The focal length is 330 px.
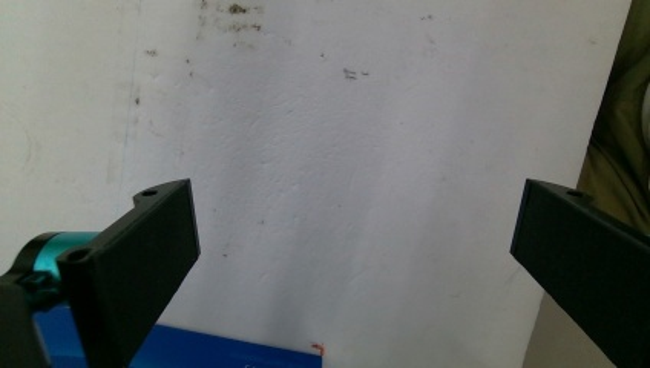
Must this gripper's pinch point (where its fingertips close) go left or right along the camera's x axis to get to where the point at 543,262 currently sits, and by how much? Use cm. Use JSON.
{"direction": "right", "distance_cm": 4.8}

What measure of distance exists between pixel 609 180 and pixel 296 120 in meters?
0.335

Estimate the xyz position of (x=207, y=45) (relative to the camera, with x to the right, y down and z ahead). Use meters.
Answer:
(-0.074, -0.087, 0.209)

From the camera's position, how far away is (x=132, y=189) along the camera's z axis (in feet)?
0.720

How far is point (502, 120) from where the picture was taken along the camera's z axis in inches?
8.45

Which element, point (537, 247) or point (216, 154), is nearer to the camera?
point (537, 247)

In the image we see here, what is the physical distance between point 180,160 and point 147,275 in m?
0.159

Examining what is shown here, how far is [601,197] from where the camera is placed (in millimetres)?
337

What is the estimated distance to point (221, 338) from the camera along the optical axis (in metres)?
0.231

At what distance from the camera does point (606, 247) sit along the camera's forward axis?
6.9 cm

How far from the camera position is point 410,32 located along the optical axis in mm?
208

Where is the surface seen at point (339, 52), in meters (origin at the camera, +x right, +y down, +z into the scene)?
(0.009, -0.083, 0.209)

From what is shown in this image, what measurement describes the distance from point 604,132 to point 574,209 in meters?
0.365

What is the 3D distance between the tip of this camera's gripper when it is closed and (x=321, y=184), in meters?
0.108

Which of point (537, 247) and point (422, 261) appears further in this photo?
point (422, 261)

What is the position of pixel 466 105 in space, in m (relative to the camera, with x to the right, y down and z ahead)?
(0.091, -0.051, 0.213)

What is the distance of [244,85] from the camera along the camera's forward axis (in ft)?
0.694

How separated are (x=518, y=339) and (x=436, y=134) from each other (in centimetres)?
15.6

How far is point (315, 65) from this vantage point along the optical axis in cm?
21.0

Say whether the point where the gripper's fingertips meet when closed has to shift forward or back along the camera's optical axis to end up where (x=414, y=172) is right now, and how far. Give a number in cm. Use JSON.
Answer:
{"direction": "forward", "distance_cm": 10.7}

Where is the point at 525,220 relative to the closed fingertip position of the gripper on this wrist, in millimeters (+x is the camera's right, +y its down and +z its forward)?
(47, 8, -17)

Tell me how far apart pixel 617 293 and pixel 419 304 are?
0.173 meters

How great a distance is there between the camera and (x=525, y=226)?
0.310 feet

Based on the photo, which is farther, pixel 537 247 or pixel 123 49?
pixel 123 49
